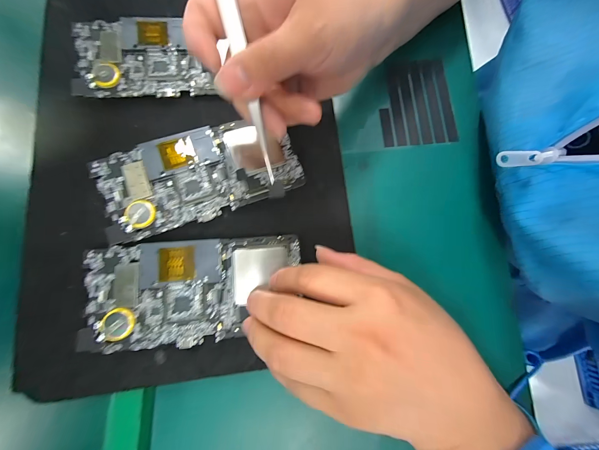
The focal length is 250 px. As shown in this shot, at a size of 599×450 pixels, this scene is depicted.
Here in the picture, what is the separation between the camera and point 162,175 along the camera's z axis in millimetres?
200

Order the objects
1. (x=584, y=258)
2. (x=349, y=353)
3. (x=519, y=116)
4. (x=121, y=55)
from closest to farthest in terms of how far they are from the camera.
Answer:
(x=349, y=353)
(x=584, y=258)
(x=519, y=116)
(x=121, y=55)

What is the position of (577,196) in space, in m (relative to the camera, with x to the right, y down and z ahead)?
(0.167, -0.017, 0.151)

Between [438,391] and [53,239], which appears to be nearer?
[438,391]

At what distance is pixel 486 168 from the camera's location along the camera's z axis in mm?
240

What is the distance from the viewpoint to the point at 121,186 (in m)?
0.196

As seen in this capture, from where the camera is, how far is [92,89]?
0.207m

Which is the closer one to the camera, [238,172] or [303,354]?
[303,354]

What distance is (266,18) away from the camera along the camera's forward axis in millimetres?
141

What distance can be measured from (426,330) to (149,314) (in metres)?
0.181

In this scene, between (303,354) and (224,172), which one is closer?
(303,354)

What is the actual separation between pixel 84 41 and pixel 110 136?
0.258 ft

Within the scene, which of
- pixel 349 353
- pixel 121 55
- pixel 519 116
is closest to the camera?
pixel 349 353

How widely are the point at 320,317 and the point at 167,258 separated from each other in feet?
0.417

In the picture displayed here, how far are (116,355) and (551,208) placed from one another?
11.93 inches

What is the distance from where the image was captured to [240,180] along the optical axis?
209 millimetres

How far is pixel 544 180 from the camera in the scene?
0.527 ft

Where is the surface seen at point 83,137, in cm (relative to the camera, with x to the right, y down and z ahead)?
(-18.8, -7.7, 22.0)

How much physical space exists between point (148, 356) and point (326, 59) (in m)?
0.228

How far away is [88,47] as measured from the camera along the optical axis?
213mm

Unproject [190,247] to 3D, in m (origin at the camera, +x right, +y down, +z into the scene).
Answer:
(-0.083, 0.017, 0.191)

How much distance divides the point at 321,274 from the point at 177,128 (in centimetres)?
19.1

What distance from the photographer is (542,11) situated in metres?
0.191
